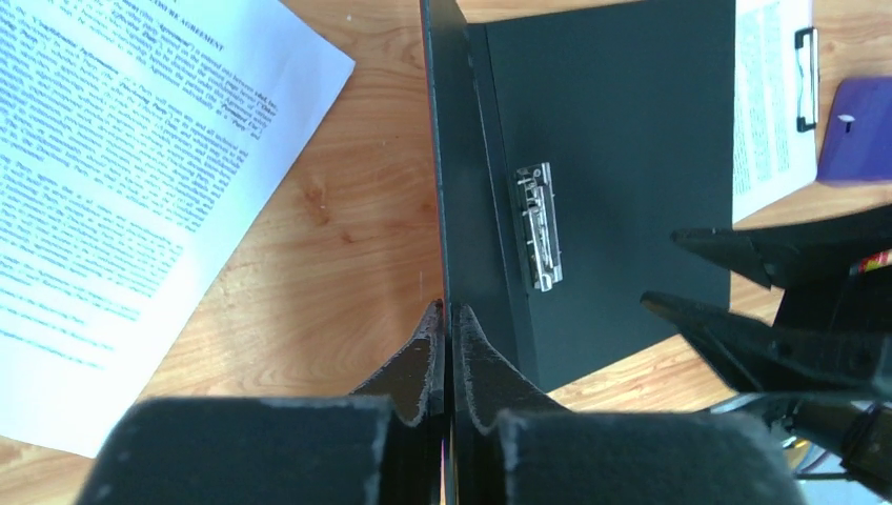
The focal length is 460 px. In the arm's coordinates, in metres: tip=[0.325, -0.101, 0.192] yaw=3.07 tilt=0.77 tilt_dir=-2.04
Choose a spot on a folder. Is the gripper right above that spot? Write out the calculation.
Folder: at (584, 95)
Where the gripper would land: (356, 234)
Offset right in the image ≈ 0.172 m
Offset up in the image ≈ 0.104 m
Image right, in the arm's axes = (cos(yaw), sin(yaw)) = (cos(3.07), sin(3.07)) = (-0.997, 0.072)
Image up, in the arm's axes = (-sin(yaw), cos(yaw)) = (-0.072, -0.997)
Move = offset right × image right + offset up × image up = 0.172 × (-0.997, 0.072) + 0.104 × (-0.072, -0.997) = (-0.179, -0.091) m
New position = tip + move = (0.325, -0.101) + (-0.179, -0.091) = (0.146, -0.192) m
Distance to move = √((-0.179)² + (-0.091)²) = 0.201 m
Lined up (within 0.02 m)? 0.201 ≥ 0.02, so no
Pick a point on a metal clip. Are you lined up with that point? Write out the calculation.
Metal clip: at (533, 176)
Where the gripper would land: (356, 234)
Offset right in the image ≈ 0.130 m
Offset up in the image ≈ 0.041 m
Image right, in the arm's axes = (cos(yaw), sin(yaw)) = (cos(3.07), sin(3.07)) = (-0.997, 0.072)
Image up, in the arm's axes = (-sin(yaw), cos(yaw)) = (-0.072, -0.997)
Move = offset right × image right + offset up × image up = 0.130 × (-0.997, 0.072) + 0.041 × (-0.072, -0.997) = (-0.133, -0.032) m
New position = tip + move = (0.325, -0.101) + (-0.133, -0.032) = (0.192, -0.133) m
Distance to move = √((-0.133)² + (-0.032)²) = 0.137 m
Lined up (within 0.02 m)? 0.137 ≥ 0.02, so no
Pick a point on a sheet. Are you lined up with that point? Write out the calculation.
Sheet: at (168, 95)
Where the gripper would land: (356, 234)
Offset right in the image ≈ -0.105 m
Offset up in the image ≈ 0.085 m
Image right, in the arm's axes = (cos(yaw), sin(yaw)) = (cos(3.07), sin(3.07)) = (-0.997, 0.072)
Image up, in the arm's axes = (-sin(yaw), cos(yaw)) = (-0.072, -0.997)
Move = offset right × image right + offset up × image up = -0.105 × (-0.997, 0.072) + 0.085 × (-0.072, -0.997) = (0.099, -0.092) m
New position = tip + move = (0.325, -0.101) + (0.099, -0.092) = (0.424, -0.193) m
Distance to move = √(0.099² + (-0.092)²) = 0.135 m
Lined up (within 0.02 m)? 0.135 ≥ 0.02, so no
